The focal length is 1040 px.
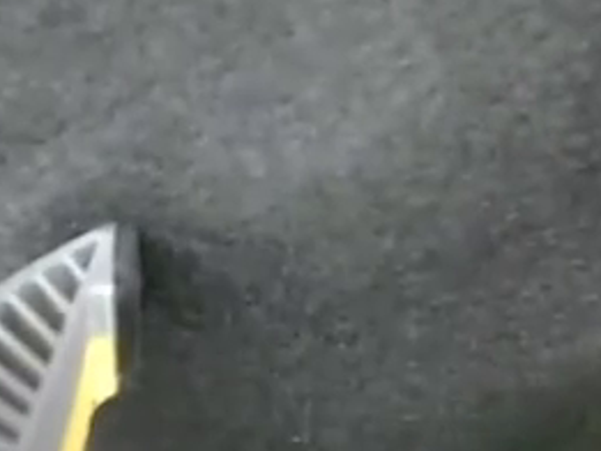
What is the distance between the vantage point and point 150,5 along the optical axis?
0.434 ft

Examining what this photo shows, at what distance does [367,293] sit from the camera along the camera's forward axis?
15.0 cm

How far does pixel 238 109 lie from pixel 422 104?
0.079 feet

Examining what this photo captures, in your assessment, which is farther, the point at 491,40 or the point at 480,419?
the point at 480,419

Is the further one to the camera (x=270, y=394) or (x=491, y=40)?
(x=270, y=394)

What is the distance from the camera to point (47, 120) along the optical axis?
138 millimetres

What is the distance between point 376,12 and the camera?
133 millimetres

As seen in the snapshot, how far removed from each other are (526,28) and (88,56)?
5.6 cm

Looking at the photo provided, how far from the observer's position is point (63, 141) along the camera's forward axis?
0.139 meters

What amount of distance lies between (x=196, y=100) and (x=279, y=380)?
1.73 inches

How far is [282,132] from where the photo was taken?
5.51 inches

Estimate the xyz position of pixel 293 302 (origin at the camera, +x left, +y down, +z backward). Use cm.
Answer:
(0.1, 1.1, -15.0)

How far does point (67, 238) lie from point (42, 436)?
32 millimetres

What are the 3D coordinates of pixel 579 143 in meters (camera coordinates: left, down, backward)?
(-0.036, -0.011, -0.142)

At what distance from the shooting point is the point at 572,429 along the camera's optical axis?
0.162m

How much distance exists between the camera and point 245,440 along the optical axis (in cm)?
16.0

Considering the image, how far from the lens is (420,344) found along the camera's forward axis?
154 millimetres

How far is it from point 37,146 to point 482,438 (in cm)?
7.7

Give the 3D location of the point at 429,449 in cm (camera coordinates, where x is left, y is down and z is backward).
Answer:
(-1.8, 3.2, -16.2)
